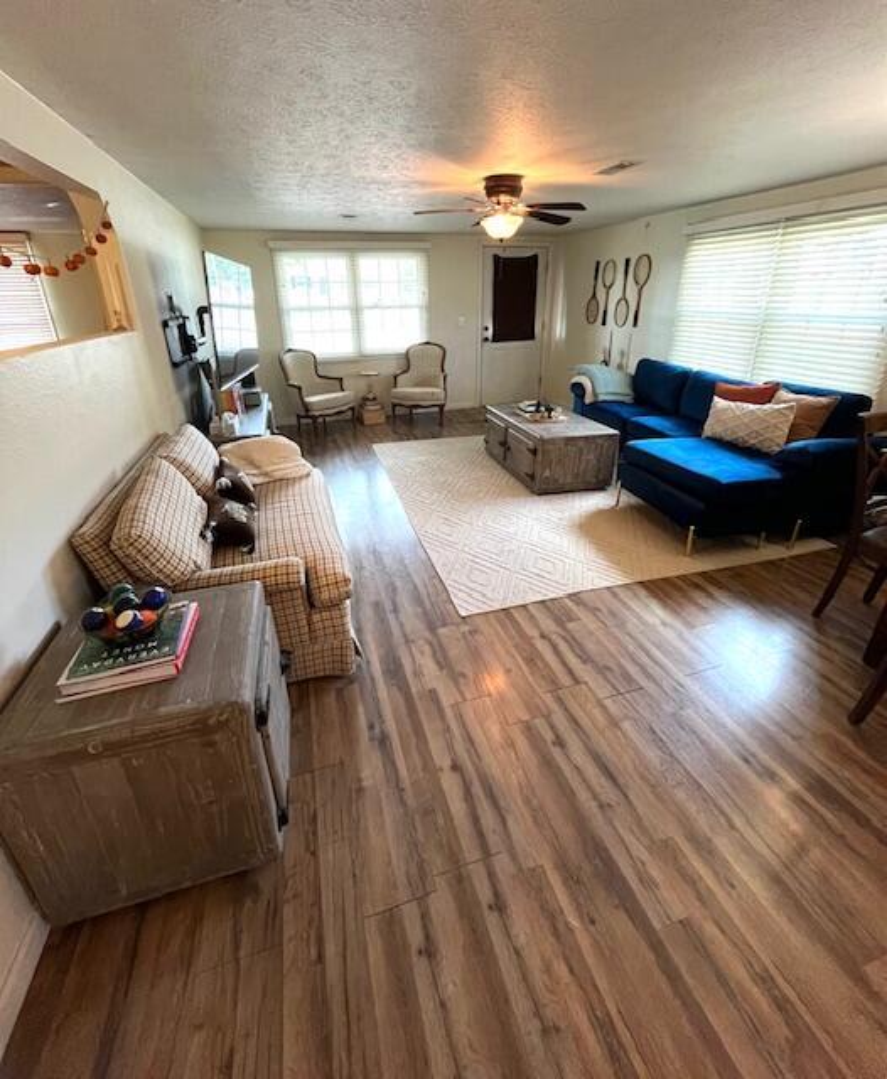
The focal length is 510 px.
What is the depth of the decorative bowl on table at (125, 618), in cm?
140.1
